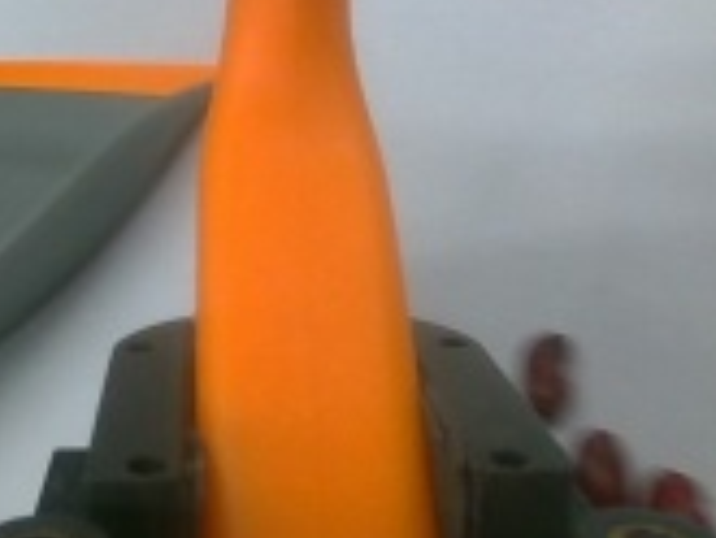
Query: depth of the surface at [618, 127]
[a] 41.4 centimeters [b] 18.9 centimeters
Result: b
Query: Is it the surface at [692, 383] or the surface at [535, 505] that's closer to the camera?
[a] the surface at [535, 505] [b] the surface at [692, 383]
Result: a
Query: Estimate the camera's range to the surface at [258, 292].
[a] 8.0 centimeters [b] 4.9 centimeters [c] 3.0 centimeters
Result: a
Query: Looking at this photo, is the surface at [93, 71] or the surface at [605, 262] farther from where the picture was taken?
[a] the surface at [93, 71] [b] the surface at [605, 262]
Result: a
